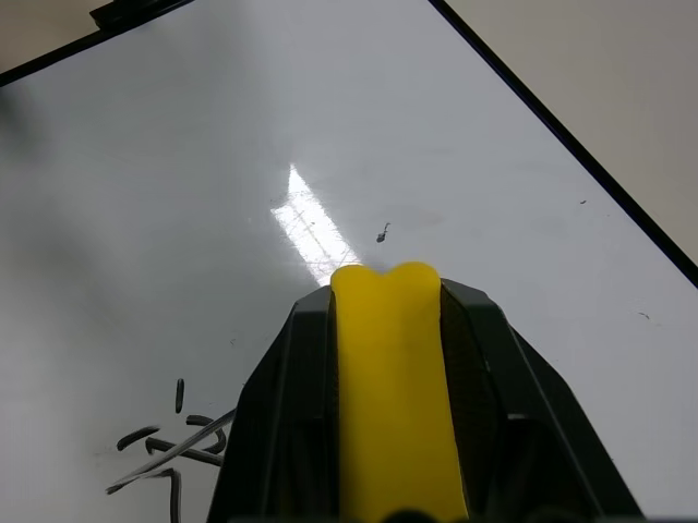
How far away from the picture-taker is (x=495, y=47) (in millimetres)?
146

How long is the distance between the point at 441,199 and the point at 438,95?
0.124ft

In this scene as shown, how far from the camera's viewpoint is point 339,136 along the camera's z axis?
133 millimetres

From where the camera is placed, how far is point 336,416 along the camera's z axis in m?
0.073

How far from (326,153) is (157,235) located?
0.055 m

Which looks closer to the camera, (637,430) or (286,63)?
(637,430)

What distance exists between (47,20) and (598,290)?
0.198 meters

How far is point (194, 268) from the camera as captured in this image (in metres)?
0.119

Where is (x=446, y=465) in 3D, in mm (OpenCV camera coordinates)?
(18, 36, 76)

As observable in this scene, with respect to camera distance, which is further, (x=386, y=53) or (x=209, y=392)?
(x=386, y=53)

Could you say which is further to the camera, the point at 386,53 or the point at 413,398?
the point at 386,53

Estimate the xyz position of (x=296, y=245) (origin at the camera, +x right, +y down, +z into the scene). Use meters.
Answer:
(-0.014, -0.005, 0.122)

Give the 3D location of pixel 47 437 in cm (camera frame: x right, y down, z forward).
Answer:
(-7.4, 4.4, 10.6)

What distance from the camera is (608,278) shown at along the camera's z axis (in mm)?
119

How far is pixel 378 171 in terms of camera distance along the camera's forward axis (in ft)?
0.424

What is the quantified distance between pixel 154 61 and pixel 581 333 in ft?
0.512

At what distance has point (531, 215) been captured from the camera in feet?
0.410

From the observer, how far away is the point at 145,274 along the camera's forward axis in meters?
0.119

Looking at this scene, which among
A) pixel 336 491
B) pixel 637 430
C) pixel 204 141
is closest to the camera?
pixel 336 491

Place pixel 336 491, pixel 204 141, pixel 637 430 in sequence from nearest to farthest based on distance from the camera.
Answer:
pixel 336 491, pixel 637 430, pixel 204 141

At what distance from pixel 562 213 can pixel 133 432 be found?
0.430 feet

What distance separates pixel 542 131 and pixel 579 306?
2.23 inches

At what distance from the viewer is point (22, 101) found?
136 mm
